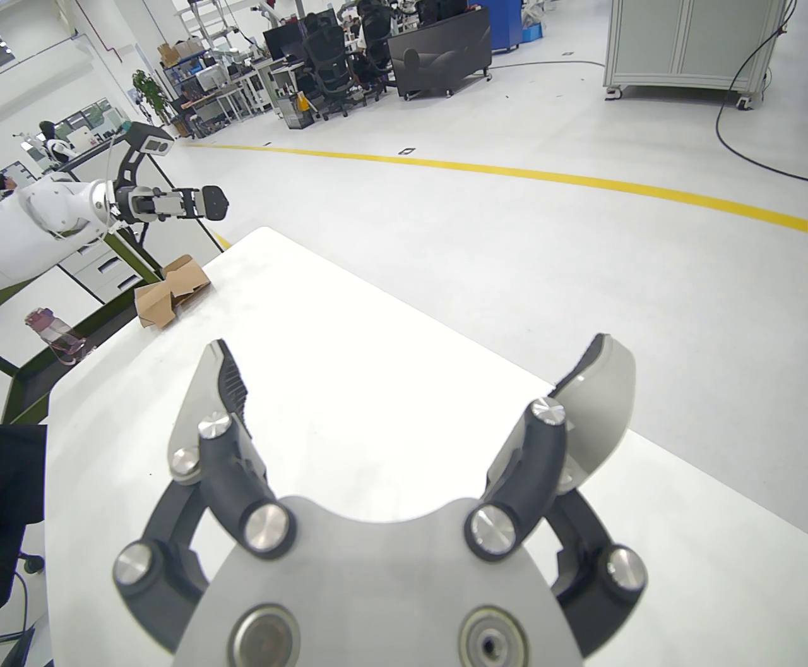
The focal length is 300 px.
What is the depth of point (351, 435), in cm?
33.6
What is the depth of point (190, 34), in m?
3.359
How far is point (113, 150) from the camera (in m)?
1.224
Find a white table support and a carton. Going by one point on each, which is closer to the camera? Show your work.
White table support: at (377, 413), depth: about 34.4 cm
Carton: at (155, 302), depth: about 56.8 cm
Compare the depths: 34.4 < 56.8
Closer: white table support
